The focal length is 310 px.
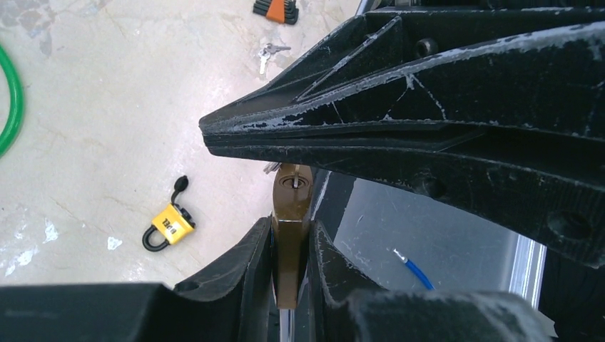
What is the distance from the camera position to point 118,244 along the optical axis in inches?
15.73

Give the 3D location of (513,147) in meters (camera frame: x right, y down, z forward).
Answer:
(0.051, -0.006, 0.075)

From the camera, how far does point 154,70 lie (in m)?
0.448

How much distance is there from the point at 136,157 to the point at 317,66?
1.273 ft

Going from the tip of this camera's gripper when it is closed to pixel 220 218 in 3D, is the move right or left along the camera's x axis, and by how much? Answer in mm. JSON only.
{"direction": "left", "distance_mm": 119}

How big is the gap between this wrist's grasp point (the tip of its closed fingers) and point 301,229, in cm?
3.8

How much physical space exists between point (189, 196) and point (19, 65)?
269 mm

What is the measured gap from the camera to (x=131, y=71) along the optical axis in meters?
0.437

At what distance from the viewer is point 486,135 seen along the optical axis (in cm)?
8.0

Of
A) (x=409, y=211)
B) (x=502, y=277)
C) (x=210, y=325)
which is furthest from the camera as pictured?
(x=502, y=277)

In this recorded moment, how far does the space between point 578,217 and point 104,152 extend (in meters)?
0.480

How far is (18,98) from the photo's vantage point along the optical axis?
0.379m

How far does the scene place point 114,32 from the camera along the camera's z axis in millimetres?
437

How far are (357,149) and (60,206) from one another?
0.442 m

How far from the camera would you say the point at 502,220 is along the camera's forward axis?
0.267 feet

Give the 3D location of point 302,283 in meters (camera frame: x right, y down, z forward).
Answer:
(-0.002, 0.048, 0.134)

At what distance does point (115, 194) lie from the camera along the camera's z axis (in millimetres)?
407

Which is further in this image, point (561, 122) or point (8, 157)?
point (8, 157)

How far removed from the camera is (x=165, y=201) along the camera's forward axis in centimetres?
42.7

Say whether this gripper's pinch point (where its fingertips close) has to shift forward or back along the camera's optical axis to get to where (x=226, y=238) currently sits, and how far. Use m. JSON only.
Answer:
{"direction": "forward", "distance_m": 0.300}

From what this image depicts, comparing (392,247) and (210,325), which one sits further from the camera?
(392,247)

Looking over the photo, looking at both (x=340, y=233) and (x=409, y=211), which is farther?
(x=409, y=211)

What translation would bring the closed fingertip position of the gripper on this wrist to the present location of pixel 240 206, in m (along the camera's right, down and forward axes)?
(-0.092, 0.025, 0.314)

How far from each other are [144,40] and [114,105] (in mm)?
108

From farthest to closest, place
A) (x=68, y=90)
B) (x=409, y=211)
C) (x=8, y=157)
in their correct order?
(x=409, y=211), (x=68, y=90), (x=8, y=157)

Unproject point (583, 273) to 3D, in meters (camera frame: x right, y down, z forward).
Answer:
(0.644, 0.232, 0.707)

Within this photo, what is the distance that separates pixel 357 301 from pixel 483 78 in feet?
0.192
